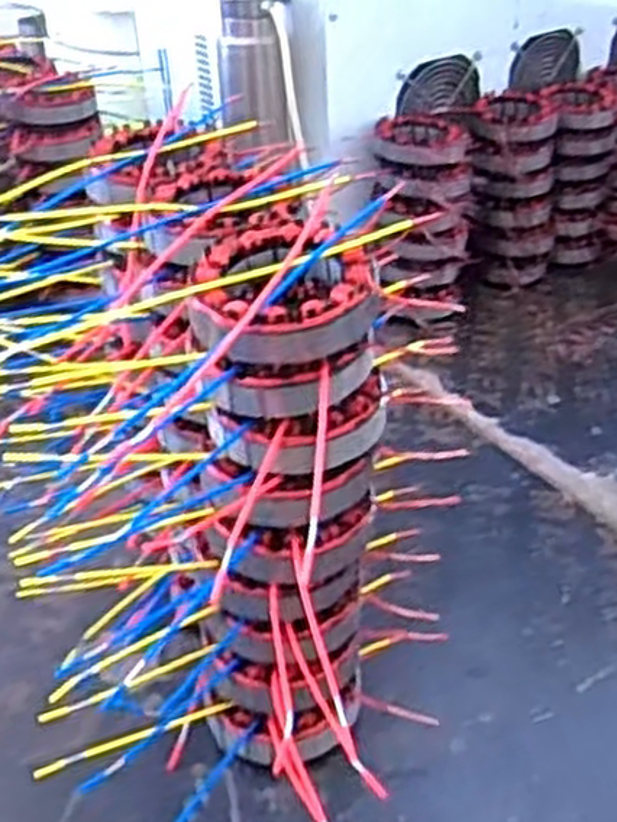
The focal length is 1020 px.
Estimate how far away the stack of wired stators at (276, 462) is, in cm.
51.0
